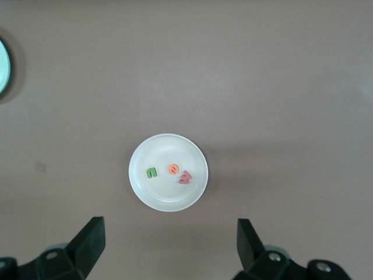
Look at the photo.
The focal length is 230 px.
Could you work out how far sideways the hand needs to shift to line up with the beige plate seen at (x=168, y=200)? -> left: 3.5 centimeters
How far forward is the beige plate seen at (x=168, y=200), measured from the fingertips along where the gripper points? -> 40.7 centimeters
